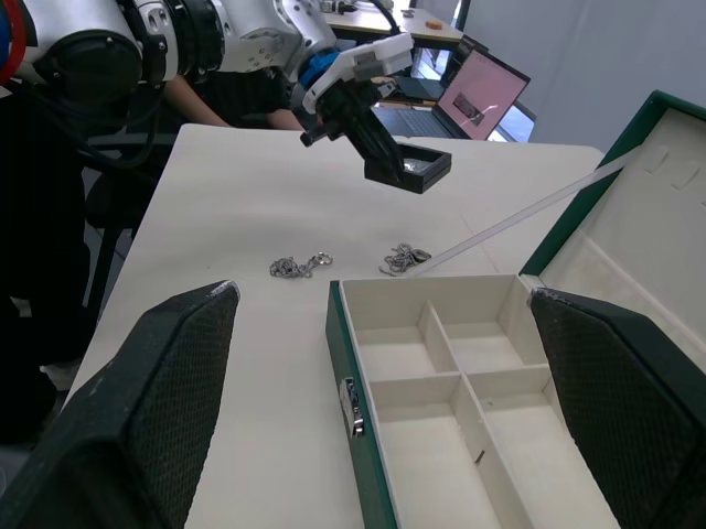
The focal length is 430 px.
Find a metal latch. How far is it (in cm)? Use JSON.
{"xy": [346, 390], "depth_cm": 26.0}
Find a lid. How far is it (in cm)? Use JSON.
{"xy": [626, 247], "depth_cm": 30.7}
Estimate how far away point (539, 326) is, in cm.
10.1
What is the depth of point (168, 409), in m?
0.065
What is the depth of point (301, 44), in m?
0.378
